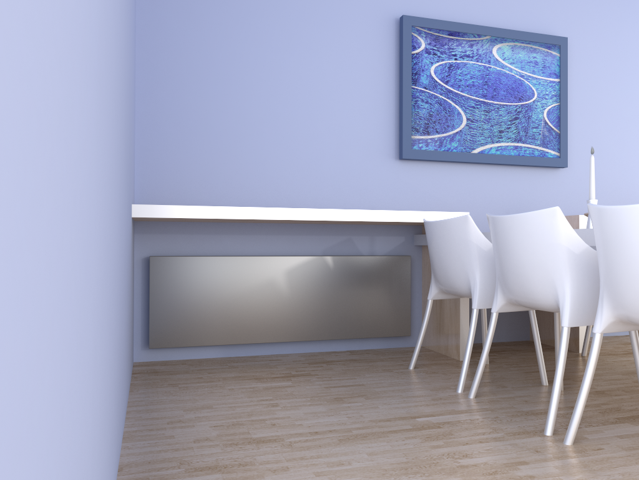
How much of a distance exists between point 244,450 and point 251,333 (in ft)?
4.70

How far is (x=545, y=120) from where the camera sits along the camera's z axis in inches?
149

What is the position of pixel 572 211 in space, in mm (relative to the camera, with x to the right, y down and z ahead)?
(1795, -201, 3924)

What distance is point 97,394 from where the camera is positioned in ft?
3.11

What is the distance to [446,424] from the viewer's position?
2.01 m

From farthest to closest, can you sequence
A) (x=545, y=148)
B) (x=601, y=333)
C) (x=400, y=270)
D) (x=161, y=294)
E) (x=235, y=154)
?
(x=545, y=148) > (x=400, y=270) > (x=235, y=154) > (x=161, y=294) > (x=601, y=333)

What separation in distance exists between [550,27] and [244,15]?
7.08ft

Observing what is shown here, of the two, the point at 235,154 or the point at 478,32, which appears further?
the point at 478,32

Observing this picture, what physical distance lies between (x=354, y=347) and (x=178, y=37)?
6.88ft

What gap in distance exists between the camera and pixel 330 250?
11.1ft

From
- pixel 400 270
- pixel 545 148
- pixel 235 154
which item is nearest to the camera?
pixel 235 154

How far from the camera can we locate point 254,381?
2.64 m

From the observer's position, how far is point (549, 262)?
201 centimetres

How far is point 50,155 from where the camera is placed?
1.62 feet

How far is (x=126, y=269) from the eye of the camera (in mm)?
2124

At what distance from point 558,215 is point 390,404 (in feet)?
3.24

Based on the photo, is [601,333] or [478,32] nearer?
[601,333]

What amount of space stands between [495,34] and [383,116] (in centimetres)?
97

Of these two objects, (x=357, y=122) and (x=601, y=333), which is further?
(x=357, y=122)

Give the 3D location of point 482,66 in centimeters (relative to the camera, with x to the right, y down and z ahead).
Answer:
(107, -114, 364)

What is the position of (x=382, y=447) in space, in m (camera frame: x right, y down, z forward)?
(0.20, 0.67, 1.79)

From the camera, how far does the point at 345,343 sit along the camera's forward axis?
3.42 meters

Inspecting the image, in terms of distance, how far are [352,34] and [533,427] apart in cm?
250
